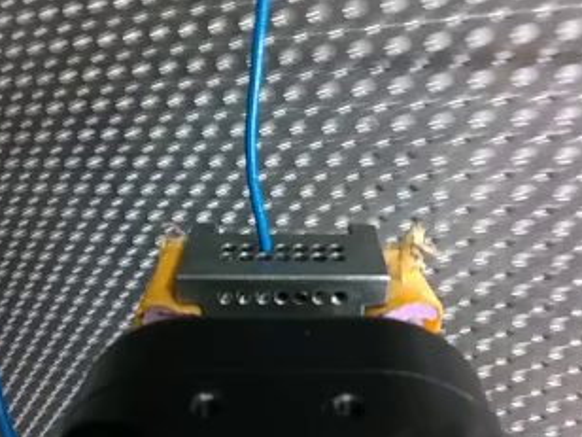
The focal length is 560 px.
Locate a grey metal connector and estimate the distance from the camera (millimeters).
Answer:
(278, 262), 117 millimeters

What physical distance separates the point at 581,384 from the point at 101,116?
346mm

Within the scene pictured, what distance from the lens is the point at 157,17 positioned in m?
0.337

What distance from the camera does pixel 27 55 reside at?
38.4cm

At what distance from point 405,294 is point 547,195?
212mm

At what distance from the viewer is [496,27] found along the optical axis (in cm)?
27.5

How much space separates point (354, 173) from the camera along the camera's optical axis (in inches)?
13.19

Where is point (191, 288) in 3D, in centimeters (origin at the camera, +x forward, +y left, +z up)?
(11.4, 2.0, -1.4)

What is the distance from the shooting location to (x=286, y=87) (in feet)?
1.070

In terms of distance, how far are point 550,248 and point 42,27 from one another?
339 mm

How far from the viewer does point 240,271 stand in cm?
11.4

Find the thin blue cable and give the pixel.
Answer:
[254, 106]

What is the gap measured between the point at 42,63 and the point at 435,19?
0.259 m

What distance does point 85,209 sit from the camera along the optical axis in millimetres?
426

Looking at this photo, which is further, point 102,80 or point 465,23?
point 102,80

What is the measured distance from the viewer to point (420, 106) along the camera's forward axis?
0.998 feet

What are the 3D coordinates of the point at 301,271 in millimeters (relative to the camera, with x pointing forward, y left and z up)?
(114, -2, -11)

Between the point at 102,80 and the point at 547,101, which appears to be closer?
the point at 547,101
